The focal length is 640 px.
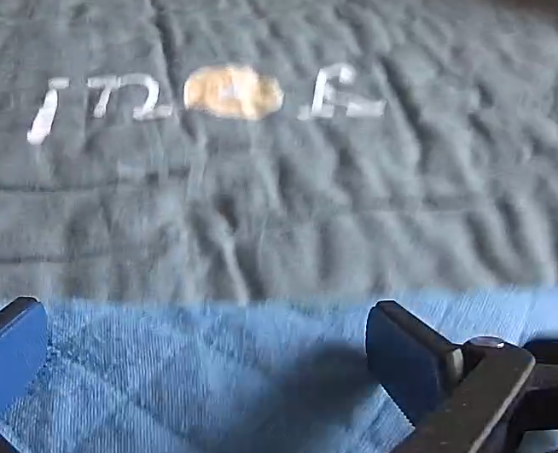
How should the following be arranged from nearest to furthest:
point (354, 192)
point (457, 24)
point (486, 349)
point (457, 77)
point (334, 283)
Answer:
point (486, 349), point (334, 283), point (354, 192), point (457, 77), point (457, 24)

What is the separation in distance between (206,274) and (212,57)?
0.682 feet

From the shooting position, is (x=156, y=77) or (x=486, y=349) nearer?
(x=486, y=349)

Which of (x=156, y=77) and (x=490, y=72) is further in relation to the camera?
(x=490, y=72)

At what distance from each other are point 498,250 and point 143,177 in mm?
161

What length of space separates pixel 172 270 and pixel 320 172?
0.098 meters

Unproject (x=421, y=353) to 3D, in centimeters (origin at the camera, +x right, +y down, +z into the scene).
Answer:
(2.6, 2.3, 11.3)

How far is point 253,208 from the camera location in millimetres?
274

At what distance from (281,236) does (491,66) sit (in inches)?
10.28

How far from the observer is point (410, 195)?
0.296 metres

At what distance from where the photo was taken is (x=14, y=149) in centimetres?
28.7

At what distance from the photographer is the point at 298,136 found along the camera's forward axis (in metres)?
0.329

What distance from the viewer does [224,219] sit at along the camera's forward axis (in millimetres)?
266

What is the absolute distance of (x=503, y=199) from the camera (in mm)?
303

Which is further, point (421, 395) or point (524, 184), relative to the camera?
point (524, 184)

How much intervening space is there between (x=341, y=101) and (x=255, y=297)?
0.175 meters

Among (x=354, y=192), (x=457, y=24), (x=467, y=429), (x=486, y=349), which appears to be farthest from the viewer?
(x=457, y=24)

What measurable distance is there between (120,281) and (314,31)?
303mm

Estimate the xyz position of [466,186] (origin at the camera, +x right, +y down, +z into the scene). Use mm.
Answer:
(93, -18, 309)

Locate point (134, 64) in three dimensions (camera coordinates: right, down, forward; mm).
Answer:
(-90, -101, 382)

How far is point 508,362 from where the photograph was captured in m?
0.100

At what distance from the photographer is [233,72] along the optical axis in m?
0.387

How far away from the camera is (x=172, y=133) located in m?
0.316
